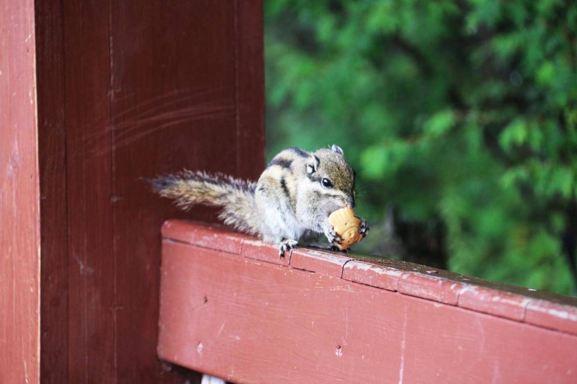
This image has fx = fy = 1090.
**How far off is the orange snack food from whoever took this picture?**
About 28 in

**Give the depth of the chipmunk relative to the camera.**
About 32 in

**Find the depth of the spot at (103, 140).**
About 27 in

**So how far away from us is the spot at (226, 195) in this picture?**
About 30 in

